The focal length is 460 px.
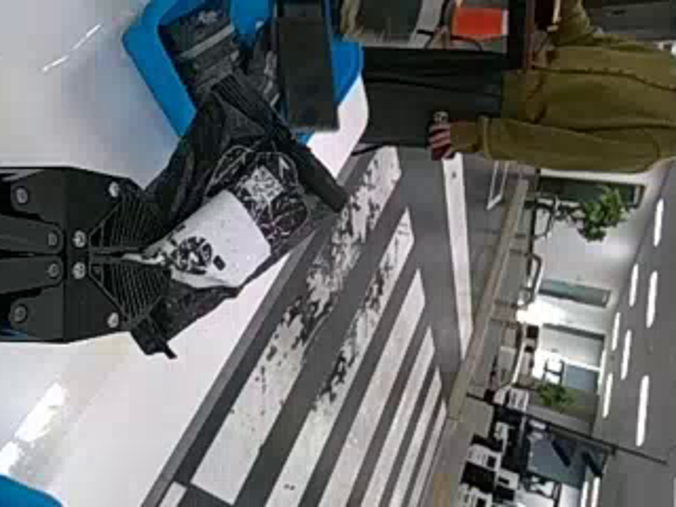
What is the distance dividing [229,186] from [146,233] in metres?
0.057

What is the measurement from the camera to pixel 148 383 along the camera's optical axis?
50.1cm

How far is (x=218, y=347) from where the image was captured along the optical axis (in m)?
0.599

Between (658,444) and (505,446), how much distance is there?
2.939m

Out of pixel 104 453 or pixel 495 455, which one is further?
pixel 495 455

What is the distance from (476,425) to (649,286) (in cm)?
354.2

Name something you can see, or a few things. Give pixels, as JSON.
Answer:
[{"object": "packet", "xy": [222, 239]}]

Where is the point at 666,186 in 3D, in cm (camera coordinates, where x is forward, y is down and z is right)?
(782.7, -110.5, 542.2)

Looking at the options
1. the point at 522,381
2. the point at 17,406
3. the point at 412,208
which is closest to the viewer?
the point at 17,406

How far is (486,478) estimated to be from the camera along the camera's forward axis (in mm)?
8531

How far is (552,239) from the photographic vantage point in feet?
27.816

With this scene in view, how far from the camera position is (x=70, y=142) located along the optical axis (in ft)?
1.239

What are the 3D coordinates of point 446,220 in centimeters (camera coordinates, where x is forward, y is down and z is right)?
(447.8, -31.6, 103.9)

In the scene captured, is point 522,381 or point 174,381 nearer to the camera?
point 174,381

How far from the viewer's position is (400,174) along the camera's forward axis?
10.561 feet

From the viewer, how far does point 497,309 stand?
7772 millimetres

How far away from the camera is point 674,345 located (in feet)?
20.496

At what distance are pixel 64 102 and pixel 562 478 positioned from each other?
9892 mm
